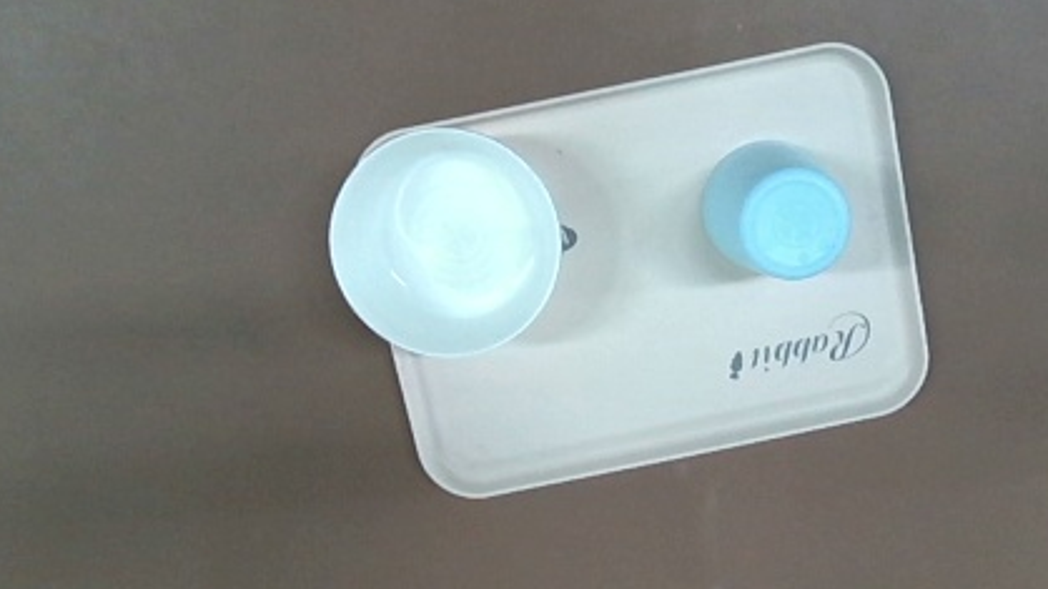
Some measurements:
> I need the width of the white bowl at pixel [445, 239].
~120 millimetres
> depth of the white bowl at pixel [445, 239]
~541 millimetres
